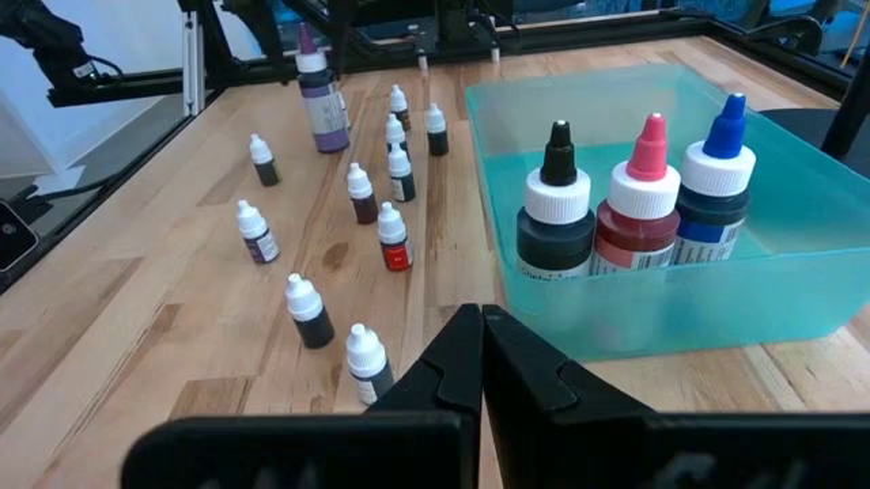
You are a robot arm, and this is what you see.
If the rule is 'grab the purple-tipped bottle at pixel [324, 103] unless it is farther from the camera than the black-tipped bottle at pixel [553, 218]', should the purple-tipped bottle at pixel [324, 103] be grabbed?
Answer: no
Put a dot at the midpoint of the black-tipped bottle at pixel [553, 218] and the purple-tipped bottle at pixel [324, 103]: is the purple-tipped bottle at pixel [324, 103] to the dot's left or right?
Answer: left
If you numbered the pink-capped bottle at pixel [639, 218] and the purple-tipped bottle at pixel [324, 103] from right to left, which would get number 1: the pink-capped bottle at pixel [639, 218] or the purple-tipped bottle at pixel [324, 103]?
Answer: the pink-capped bottle
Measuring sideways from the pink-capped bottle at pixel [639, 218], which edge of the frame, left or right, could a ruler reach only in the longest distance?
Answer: left
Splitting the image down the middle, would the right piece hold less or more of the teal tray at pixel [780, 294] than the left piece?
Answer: more
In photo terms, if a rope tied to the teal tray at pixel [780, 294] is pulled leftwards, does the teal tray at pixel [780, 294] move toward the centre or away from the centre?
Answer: toward the centre
